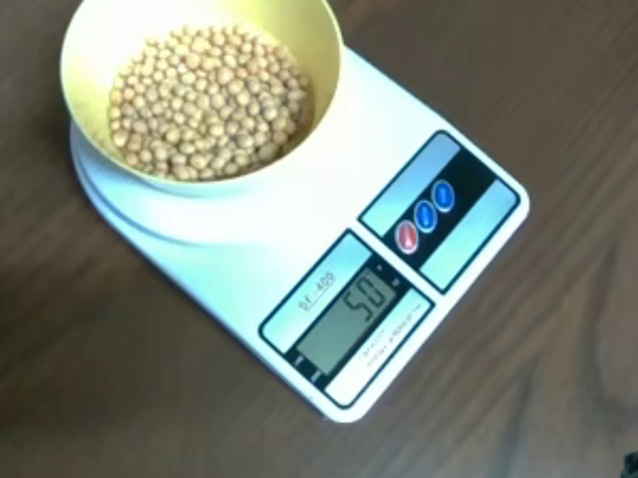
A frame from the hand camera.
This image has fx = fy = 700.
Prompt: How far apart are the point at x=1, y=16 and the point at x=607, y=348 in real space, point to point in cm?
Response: Measured point to point, the point at x=1, y=16 and the point at x=607, y=348 are 37.3 cm apart.

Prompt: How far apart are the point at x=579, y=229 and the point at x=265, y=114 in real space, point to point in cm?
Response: Measured point to point, the point at x=579, y=229 and the point at x=265, y=114 are 17.3 cm apart.

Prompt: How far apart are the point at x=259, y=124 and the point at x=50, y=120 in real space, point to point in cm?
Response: Measured point to point, the point at x=259, y=124 and the point at x=50, y=120 are 12.9 cm apart.

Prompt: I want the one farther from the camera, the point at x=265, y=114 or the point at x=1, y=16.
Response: As for the point at x=265, y=114 and the point at x=1, y=16, the farther away is the point at x=1, y=16.

